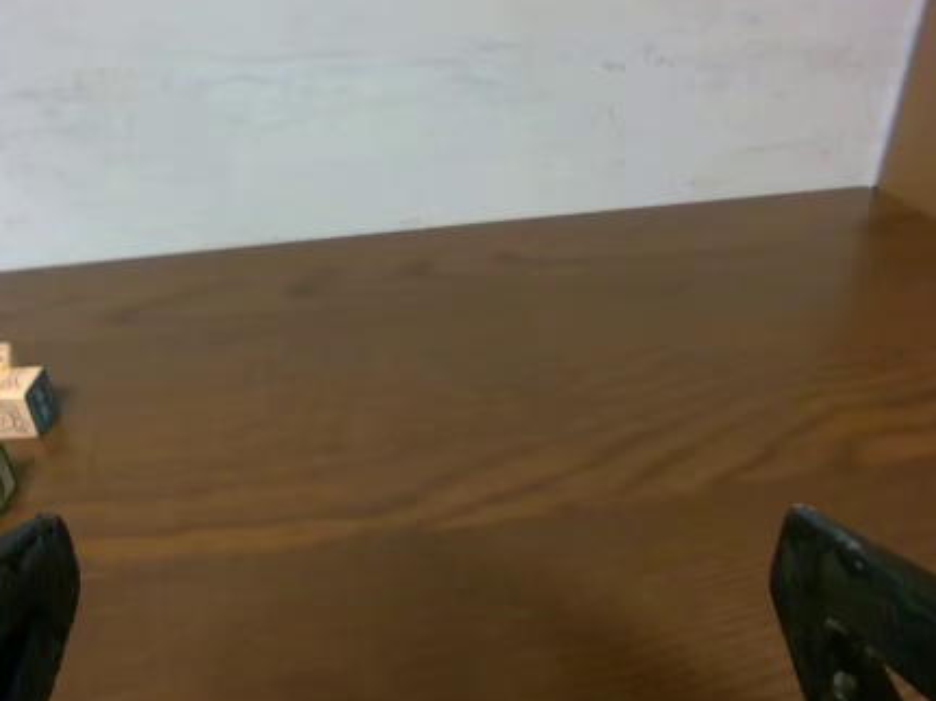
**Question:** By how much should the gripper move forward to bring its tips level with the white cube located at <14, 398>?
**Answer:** 10.1 in along the approach axis.

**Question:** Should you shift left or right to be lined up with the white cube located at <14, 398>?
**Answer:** Hmm, left.

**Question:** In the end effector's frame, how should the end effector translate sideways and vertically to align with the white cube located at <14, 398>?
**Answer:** Shift 8.6 in to the left and 5.1 in down.

